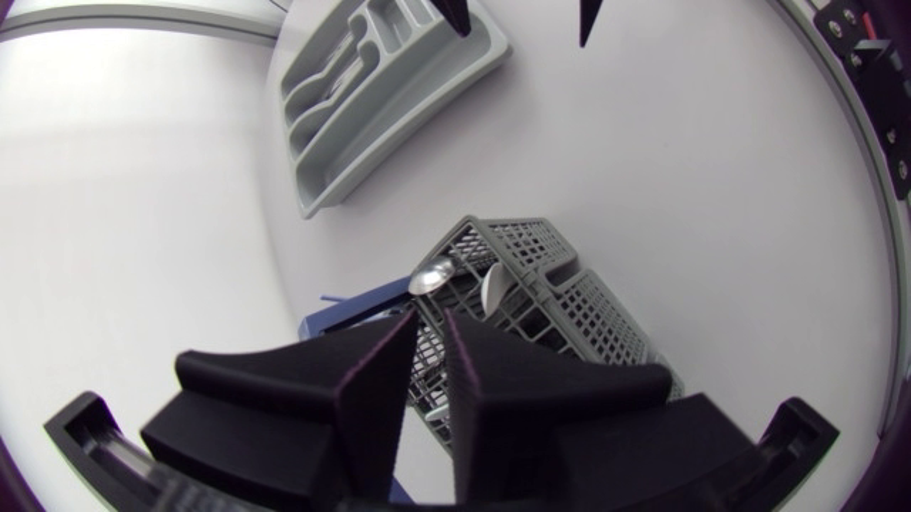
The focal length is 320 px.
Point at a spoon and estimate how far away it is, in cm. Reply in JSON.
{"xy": [430, 278], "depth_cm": 18.2}
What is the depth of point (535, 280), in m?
0.167
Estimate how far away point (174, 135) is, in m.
0.577
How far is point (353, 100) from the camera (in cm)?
36.2
